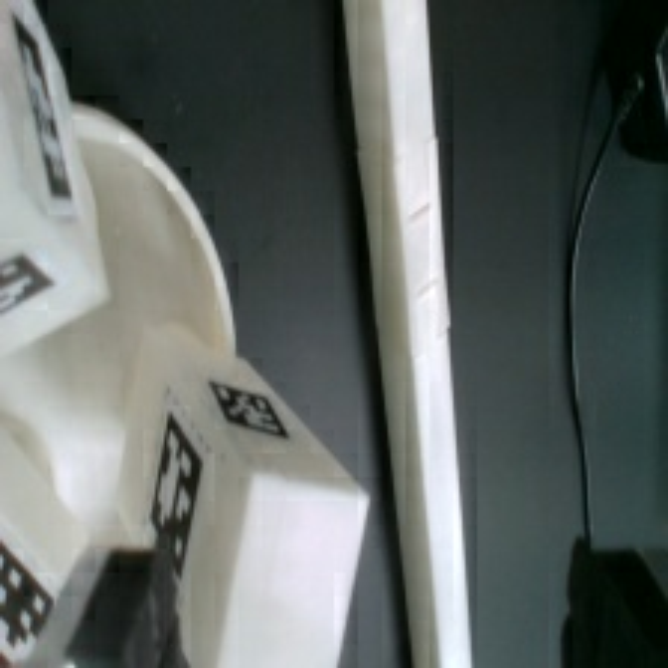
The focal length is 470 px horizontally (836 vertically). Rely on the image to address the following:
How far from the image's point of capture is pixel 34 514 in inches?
5.34

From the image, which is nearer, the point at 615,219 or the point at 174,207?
the point at 174,207

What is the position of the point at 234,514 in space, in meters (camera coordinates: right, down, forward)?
(-0.025, 0.025, 0.113)

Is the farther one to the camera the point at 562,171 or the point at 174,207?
the point at 562,171

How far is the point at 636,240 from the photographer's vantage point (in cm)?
33.2

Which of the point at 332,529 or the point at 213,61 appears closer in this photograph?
the point at 332,529

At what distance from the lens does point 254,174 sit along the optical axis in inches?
7.57

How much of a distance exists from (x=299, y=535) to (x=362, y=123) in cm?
11.9

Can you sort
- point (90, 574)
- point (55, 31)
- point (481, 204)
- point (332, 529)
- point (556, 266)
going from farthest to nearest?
1. point (556, 266)
2. point (481, 204)
3. point (55, 31)
4. point (332, 529)
5. point (90, 574)

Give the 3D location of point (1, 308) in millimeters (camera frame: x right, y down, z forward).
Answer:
(-72, -2, 101)

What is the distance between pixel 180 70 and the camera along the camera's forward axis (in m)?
0.172

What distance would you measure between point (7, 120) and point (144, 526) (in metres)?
0.087

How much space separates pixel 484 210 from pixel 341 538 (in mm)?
169

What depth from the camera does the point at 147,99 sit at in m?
0.169

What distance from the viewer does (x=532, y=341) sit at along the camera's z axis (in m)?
0.296

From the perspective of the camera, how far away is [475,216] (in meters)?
0.256

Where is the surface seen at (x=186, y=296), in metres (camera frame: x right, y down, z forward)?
(-0.057, -0.007, 0.177)

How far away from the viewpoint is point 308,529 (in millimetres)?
120

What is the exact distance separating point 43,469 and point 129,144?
75 millimetres

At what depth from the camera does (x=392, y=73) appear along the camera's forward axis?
181mm

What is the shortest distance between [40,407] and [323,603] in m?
0.107

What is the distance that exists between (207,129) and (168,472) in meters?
0.079

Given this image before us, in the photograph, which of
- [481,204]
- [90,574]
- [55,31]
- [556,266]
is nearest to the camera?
[90,574]
